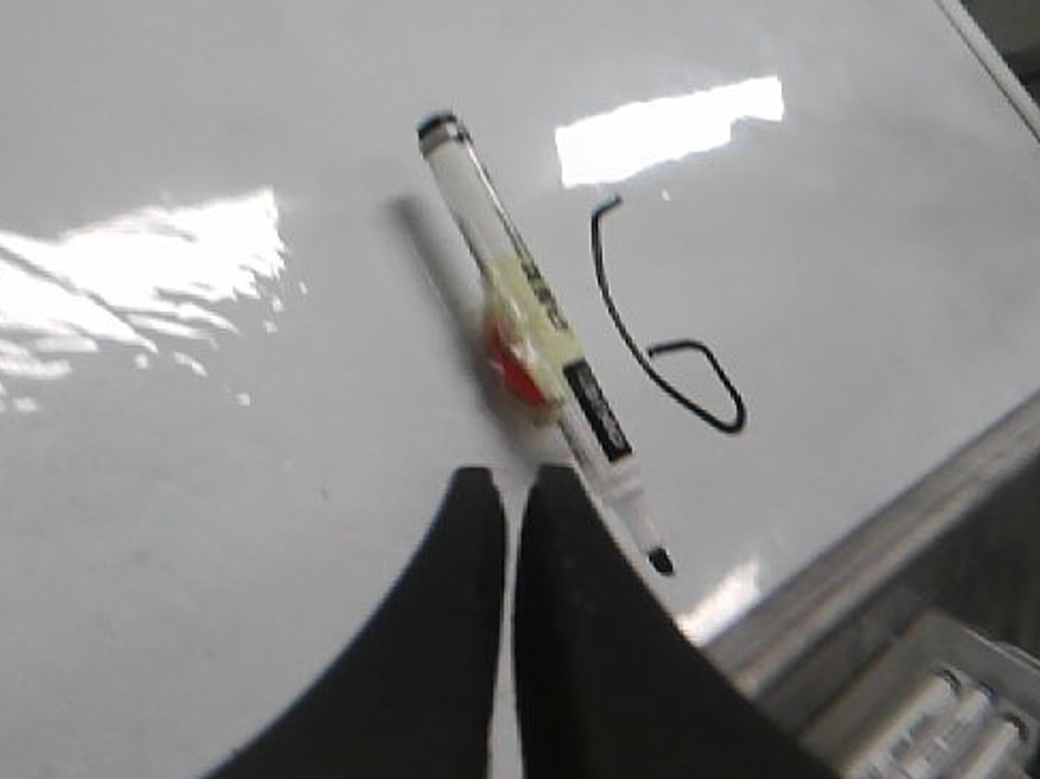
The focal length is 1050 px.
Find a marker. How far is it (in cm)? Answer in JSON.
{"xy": [528, 334], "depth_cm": 28.4}
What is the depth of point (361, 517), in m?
0.26
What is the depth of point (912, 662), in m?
0.51
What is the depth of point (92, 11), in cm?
29.4
